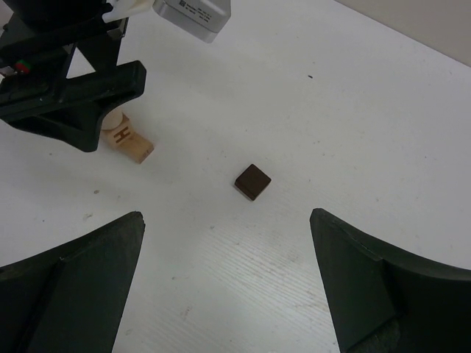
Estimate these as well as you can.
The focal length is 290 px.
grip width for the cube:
3.4 cm.
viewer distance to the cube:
32.4 cm.
